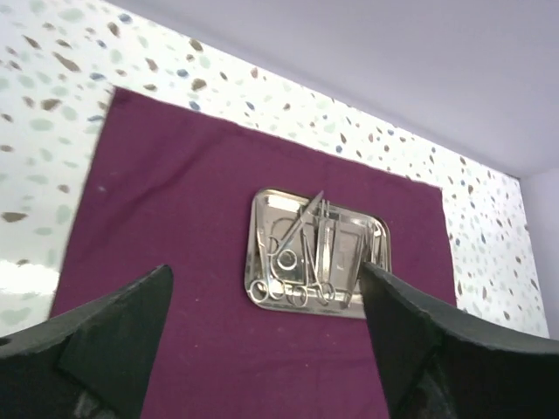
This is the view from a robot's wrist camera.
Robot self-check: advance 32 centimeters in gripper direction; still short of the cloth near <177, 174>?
no
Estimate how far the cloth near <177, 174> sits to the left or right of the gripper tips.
left by 12.3 centimeters
